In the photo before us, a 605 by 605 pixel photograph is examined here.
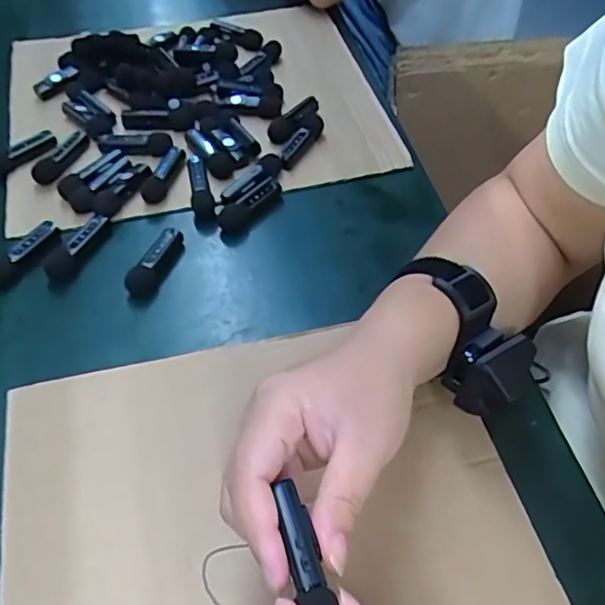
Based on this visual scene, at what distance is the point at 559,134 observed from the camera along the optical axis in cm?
33.7

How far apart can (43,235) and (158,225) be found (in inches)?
3.46

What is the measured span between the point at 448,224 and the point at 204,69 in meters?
0.313

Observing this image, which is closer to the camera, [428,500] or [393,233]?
[428,500]

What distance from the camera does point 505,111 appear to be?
747 mm

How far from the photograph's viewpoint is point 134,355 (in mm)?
399

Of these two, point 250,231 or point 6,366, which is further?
point 250,231

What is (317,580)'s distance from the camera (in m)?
0.218

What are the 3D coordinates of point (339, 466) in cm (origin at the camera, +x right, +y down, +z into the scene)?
(1.6, 7.0, 24.8)

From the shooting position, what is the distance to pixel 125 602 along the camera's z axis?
12.28 inches

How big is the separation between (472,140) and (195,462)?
1.913ft

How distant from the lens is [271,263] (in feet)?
1.495

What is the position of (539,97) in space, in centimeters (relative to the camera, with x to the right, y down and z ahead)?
(30.6, -26.4, 74.3)

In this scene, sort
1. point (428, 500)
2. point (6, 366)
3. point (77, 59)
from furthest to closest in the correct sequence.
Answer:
point (77, 59), point (6, 366), point (428, 500)

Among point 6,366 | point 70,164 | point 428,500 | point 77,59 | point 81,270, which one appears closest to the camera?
point 428,500

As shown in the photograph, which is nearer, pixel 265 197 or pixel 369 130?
pixel 265 197

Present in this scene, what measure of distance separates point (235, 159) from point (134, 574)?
334mm

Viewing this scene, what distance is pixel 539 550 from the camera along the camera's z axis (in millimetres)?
327

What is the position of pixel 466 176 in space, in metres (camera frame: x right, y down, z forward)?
(0.222, -0.170, 0.781)

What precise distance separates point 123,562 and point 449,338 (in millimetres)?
224

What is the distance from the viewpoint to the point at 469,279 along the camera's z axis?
0.344 meters

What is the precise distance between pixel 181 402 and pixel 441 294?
181 mm

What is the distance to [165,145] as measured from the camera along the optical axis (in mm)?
512
